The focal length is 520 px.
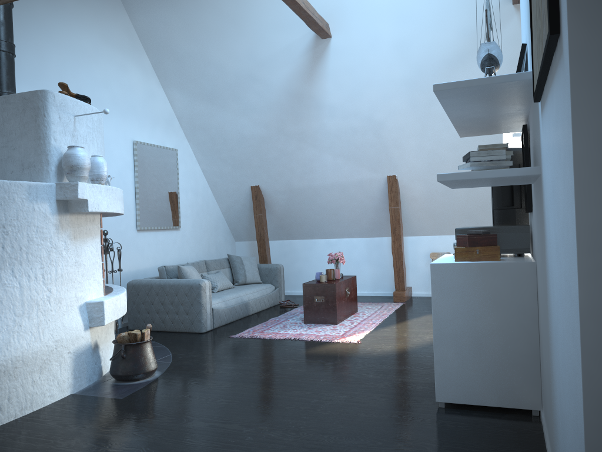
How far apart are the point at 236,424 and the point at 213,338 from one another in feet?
8.57

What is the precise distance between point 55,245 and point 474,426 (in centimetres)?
316

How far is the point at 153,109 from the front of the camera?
24.2ft

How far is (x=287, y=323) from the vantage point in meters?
6.36

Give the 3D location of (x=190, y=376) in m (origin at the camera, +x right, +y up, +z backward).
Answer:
(-0.90, -1.23, -4.25)

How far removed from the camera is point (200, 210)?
27.6 feet

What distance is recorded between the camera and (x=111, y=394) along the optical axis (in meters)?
3.90

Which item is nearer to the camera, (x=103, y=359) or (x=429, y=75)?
(x=103, y=359)

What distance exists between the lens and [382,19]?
612 centimetres

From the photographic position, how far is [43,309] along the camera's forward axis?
3754 mm

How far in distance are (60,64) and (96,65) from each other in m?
0.58

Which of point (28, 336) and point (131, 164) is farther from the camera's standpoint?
point (131, 164)

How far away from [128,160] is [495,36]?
474 cm

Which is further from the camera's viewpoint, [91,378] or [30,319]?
[91,378]

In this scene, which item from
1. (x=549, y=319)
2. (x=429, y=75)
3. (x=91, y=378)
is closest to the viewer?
(x=549, y=319)

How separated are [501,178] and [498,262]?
84 cm

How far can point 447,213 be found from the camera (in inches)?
306

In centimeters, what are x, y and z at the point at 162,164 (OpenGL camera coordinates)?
(-198, 88, -745)

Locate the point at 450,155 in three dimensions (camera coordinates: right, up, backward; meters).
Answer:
(2.03, 0.96, -7.11)

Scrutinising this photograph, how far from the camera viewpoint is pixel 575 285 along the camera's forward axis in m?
1.32

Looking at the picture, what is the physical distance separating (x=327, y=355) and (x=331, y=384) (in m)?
0.86

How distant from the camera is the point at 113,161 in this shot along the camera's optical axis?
6563 millimetres

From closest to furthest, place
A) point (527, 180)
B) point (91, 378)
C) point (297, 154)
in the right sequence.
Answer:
point (527, 180) → point (91, 378) → point (297, 154)
